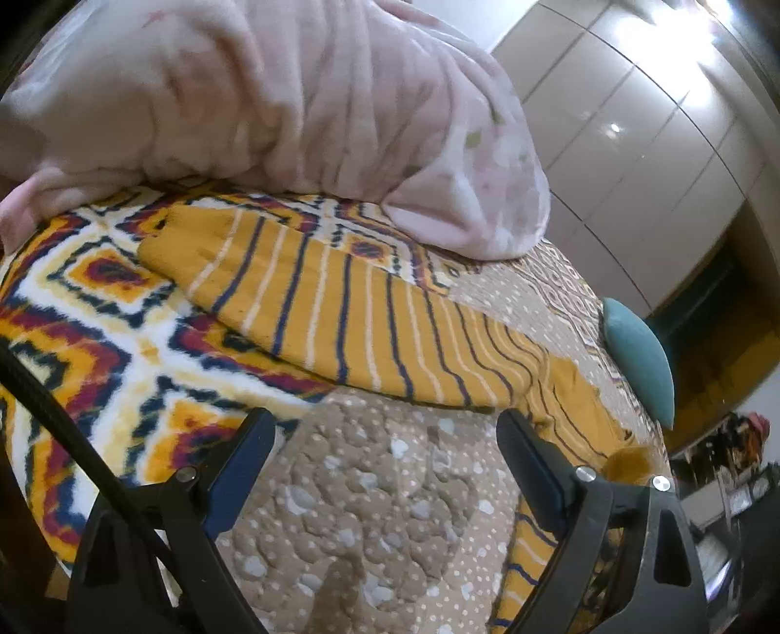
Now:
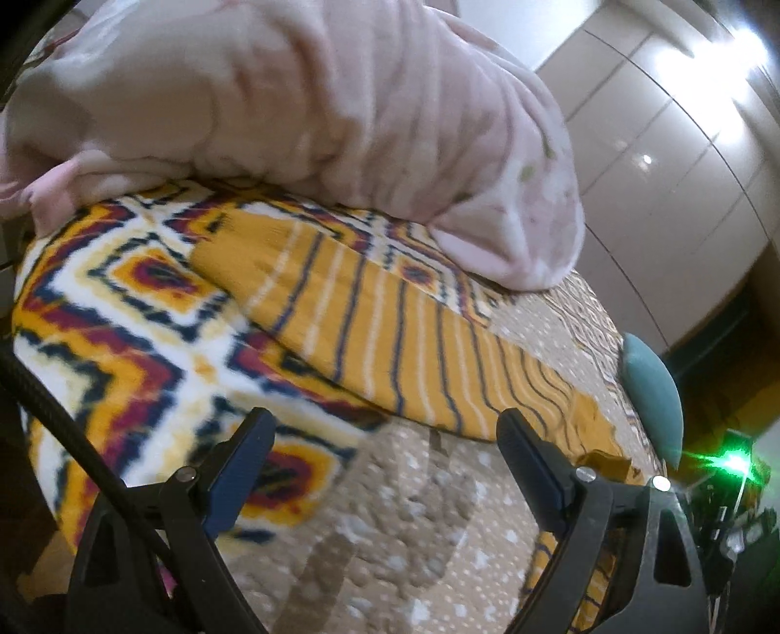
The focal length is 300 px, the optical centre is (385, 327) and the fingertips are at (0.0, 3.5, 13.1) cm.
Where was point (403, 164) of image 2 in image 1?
[343, 143]
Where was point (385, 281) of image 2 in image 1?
[329, 257]
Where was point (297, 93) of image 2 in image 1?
[227, 88]
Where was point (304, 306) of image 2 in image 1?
[245, 287]
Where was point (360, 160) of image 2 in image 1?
[298, 144]
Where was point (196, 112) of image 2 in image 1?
[136, 120]
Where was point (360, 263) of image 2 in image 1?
[303, 242]
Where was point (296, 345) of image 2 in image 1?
[236, 323]
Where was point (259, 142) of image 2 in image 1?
[199, 140]
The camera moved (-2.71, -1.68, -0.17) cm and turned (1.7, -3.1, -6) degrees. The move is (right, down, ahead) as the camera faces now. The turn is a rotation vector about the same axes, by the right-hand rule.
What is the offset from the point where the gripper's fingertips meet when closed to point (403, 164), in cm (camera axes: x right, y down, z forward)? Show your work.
In image 1: (343, 143)
Lens distortion: too large to triangulate
Depth ≈ 27.5 cm
Right of the camera ≈ 1.8 cm
Down from the camera ≈ -16.7 cm
From the fingertips = (right, down, depth) − fingertips = (1.8, -16.7, 27.5) − (0.0, 3.5, 13.1) = (1.8, -20.2, 14.4) cm
Between the fingers? no
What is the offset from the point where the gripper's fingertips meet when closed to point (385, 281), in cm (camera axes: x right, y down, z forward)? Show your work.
In image 1: (329, 257)
Lens distortion: small
Without the rotation = (329, 257) rotated by (-1.7, 3.1, 6) degrees = (353, 262)
Disparity in x = 353 − 385 = -32 px
Pixels from centre = 353 − 385 = -32 px
Depth = (focal length × move right − pixels from centre × move ahead) / disparity = (300 × (-2.71) − (-32) × (-0.17)) / (-32) = (-813 − 5.44) / (-32) = -818.44 / (-32) = 25.6 cm
Right of the camera = (x − centre x) × depth / focal length = (385 − 385) × 25.6 / 300 = 0.0 cm
Down from the camera = (y − centre y) × depth / focal length = (281 − 327) × 25.6 / 300 = -3.9 cm
From the fingertips = (right, down, depth) − fingertips = (0.0, -3.9, 25.6) − (0.0, 3.5, 13.1) = (0.0, -7.4, 12.5) cm
Between the fingers? no
